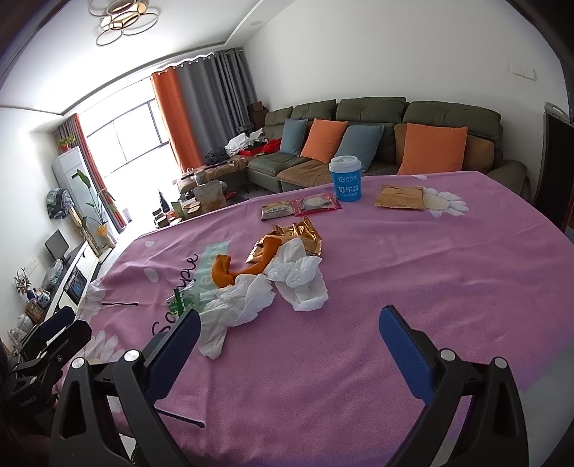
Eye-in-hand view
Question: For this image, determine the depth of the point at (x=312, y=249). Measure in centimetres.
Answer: 28 centimetres

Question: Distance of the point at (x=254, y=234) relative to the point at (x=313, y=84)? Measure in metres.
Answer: 2.50 metres

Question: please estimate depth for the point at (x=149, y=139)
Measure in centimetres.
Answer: 381 centimetres

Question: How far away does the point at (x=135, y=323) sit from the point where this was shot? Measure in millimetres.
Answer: 249 millimetres

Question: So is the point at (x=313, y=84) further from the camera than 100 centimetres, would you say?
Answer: yes

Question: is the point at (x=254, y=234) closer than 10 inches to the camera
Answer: no

